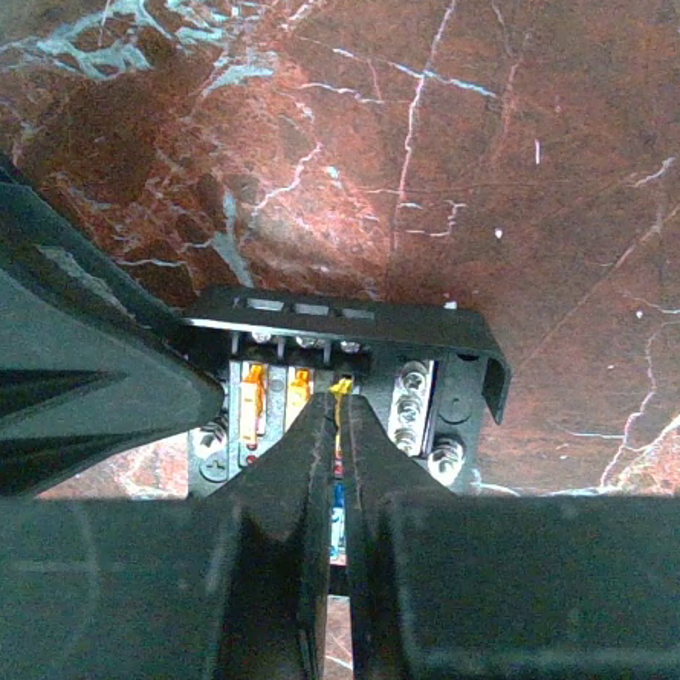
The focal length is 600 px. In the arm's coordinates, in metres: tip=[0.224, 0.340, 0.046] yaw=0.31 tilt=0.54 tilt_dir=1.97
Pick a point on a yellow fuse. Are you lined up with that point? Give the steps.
Yellow fuse: pixel (252, 385)
Going straight down, the gripper lands at: (324, 383)
Offset right in the picture ≈ -0.018 m
Offset up in the picture ≈ 0.002 m
Picture right, in the arm's axes = (cos(yaw), sin(yaw)) = (cos(0.31), sin(0.31)) = (0.952, 0.305)
Picture up, in the arm's axes = (-sin(yaw), cos(yaw)) = (-0.305, 0.952)
Move = offset right × picture right + offset up × picture up = -0.018 × (0.952, 0.305) + 0.002 × (-0.305, 0.952) = (-0.018, -0.004) m
Goal = tip + move = (0.224, 0.340) + (-0.018, -0.004) = (0.206, 0.336) m
Length of the move = √((-0.018)² + (-0.004)²) = 0.018 m
Lined up (within 0.02 m)? 0.018 < 0.02, so yes
